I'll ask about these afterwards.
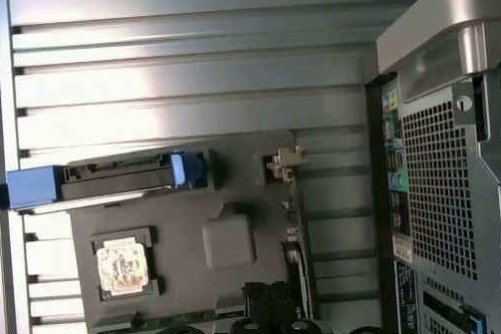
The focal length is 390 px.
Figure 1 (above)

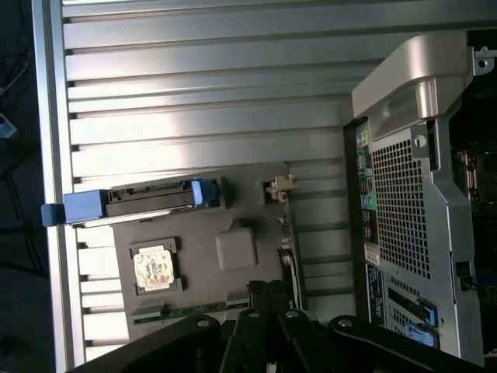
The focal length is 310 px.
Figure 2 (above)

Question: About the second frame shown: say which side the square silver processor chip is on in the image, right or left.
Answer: left

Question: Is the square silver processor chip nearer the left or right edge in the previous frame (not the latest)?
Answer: left

